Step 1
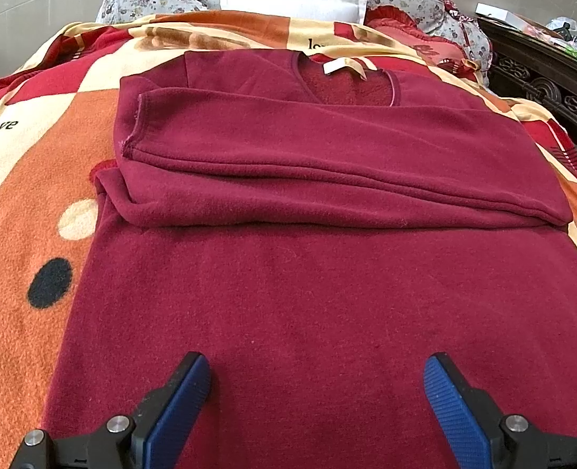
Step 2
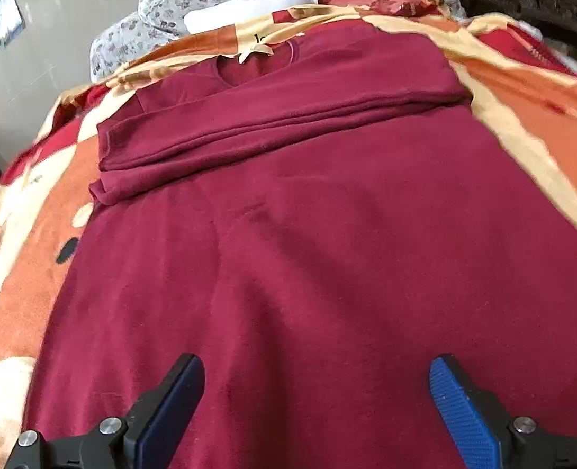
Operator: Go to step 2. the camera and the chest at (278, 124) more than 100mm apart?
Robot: yes
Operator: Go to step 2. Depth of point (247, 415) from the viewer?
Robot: 111mm
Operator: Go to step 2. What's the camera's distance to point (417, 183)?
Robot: 185mm
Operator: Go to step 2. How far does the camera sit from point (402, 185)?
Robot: 186mm
